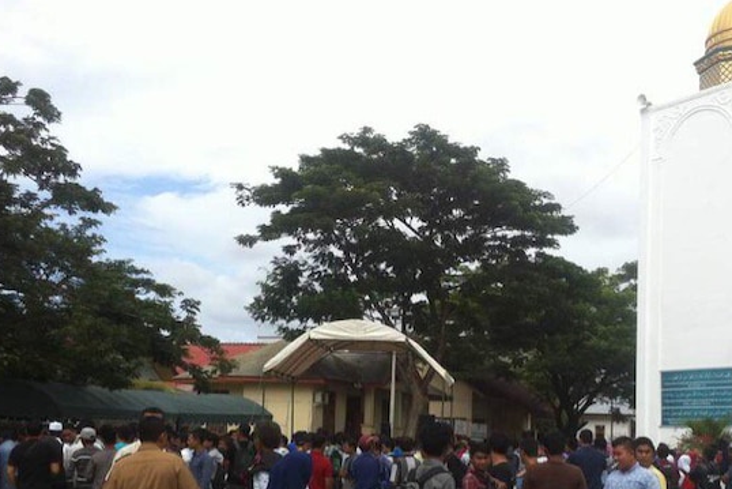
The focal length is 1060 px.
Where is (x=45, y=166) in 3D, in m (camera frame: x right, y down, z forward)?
(-6.60, -1.59, 22.38)

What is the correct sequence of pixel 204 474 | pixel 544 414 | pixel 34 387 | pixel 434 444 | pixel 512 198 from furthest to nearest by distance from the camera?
pixel 544 414, pixel 512 198, pixel 34 387, pixel 204 474, pixel 434 444

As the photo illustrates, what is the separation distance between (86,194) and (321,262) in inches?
311

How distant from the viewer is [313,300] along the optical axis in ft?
90.0

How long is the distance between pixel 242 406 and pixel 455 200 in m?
8.79

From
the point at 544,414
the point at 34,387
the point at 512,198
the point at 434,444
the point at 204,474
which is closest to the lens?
the point at 434,444

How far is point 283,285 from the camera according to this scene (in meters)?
29.5

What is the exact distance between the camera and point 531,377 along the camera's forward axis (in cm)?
3767

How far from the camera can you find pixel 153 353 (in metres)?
23.1

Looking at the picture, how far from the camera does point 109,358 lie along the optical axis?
21606 mm

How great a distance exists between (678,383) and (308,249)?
10.6 metres

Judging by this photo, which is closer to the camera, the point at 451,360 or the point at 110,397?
the point at 110,397

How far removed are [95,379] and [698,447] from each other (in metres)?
12.9

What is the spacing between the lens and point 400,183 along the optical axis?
29.8 metres

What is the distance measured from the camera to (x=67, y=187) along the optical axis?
75.3 ft

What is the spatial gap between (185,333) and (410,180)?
354 inches

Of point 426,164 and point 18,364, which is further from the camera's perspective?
point 426,164

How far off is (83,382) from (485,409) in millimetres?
21802

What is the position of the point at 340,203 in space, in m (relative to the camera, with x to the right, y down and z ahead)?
(-0.66, -1.07, 28.14)

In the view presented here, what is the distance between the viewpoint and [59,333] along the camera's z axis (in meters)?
20.3

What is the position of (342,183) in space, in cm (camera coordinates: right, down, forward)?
(-63, -163, 2867)

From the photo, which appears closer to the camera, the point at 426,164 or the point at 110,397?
the point at 110,397

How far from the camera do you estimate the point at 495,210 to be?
2932cm
